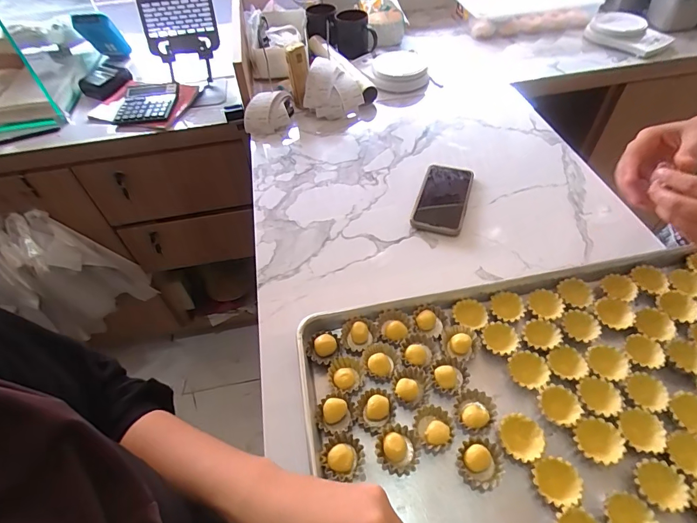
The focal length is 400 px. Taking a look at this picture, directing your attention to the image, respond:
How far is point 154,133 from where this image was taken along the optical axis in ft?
2.853

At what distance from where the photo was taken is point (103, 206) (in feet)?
3.130

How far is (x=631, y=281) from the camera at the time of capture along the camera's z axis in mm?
526

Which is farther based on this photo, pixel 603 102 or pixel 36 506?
pixel 603 102

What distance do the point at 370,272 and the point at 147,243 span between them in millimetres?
751

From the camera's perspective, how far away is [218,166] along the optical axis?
955 millimetres

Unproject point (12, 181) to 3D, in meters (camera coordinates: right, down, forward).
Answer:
(-0.744, -0.176, 0.874)

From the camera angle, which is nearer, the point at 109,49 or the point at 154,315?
the point at 109,49

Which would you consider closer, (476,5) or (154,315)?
(476,5)

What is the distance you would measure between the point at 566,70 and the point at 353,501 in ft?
3.326

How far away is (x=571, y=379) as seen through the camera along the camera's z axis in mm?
447

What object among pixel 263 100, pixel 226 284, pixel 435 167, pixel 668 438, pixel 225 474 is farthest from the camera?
pixel 226 284

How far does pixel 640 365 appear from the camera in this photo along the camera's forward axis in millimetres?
453

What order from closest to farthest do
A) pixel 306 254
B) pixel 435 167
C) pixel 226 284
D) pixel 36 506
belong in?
pixel 36 506 → pixel 306 254 → pixel 435 167 → pixel 226 284

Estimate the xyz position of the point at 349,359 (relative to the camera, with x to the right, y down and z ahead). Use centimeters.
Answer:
(0.1, 12.0, 48.2)

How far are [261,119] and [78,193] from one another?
480 mm

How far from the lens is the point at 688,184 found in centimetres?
37.6

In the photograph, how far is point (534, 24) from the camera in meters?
1.013

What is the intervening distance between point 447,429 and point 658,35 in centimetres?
108.2

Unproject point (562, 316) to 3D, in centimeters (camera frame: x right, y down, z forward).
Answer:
(27.1, 6.9, 50.1)

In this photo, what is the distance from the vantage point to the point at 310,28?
1.026 m

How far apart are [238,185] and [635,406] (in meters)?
0.899

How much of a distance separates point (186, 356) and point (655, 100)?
156.6cm
